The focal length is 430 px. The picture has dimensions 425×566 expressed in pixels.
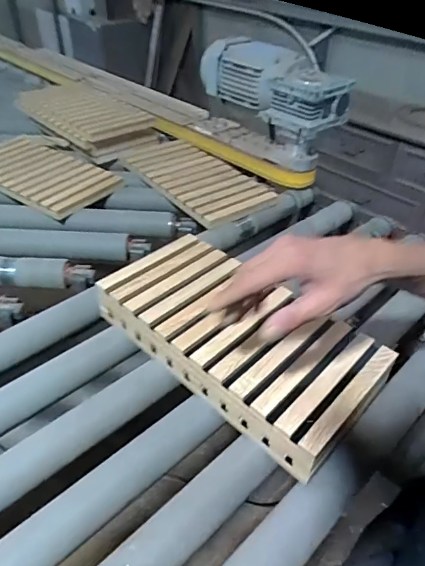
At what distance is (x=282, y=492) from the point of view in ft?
1.507

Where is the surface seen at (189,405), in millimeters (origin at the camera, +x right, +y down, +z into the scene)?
(-30, 156, 543)

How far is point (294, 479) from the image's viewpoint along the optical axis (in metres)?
0.464

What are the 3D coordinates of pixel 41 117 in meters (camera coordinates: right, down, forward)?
(-0.434, -0.422, 1.086)

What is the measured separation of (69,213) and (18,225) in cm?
10.3

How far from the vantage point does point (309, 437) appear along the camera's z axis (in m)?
0.427

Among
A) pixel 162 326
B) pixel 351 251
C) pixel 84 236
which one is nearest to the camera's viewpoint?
pixel 351 251

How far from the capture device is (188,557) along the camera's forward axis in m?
0.411

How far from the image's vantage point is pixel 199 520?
434 millimetres

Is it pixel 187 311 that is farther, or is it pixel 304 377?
pixel 187 311

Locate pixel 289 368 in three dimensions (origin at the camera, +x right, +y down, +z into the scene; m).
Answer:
(0.089, 0.099, 0.495)

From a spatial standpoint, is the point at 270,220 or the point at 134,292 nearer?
the point at 134,292

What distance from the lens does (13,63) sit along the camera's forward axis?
1.525 m

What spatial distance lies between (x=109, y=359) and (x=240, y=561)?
29.5 cm

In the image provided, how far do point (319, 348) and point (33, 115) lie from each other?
0.979 meters

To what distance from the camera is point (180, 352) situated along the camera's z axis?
0.517m

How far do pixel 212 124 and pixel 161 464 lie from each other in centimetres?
81.3

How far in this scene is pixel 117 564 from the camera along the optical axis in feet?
1.284

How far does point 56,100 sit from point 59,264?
1.711 ft

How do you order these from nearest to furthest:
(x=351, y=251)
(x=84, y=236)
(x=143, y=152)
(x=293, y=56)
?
1. (x=351, y=251)
2. (x=84, y=236)
3. (x=293, y=56)
4. (x=143, y=152)

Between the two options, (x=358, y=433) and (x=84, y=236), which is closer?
(x=358, y=433)

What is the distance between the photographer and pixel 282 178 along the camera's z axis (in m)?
0.955

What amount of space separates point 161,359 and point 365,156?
4.920 ft
